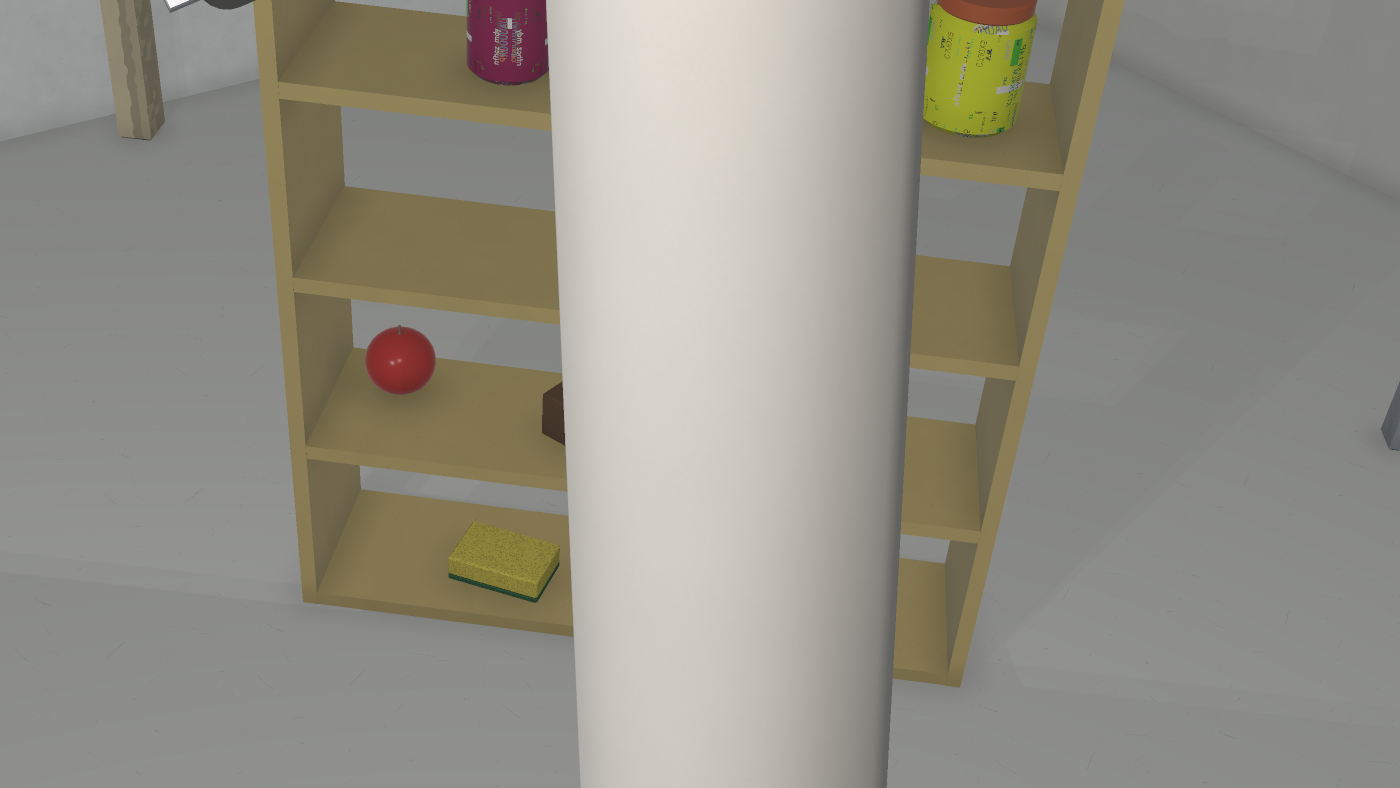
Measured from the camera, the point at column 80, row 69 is 2.45 m away.
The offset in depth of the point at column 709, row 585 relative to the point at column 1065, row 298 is -2.01 m.
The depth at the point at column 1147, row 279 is 2.37 m.
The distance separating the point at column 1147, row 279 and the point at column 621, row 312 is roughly 2.19 m.
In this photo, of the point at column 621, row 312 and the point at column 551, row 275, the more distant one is the point at column 551, row 275.
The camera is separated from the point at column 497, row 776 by 1.56 m.
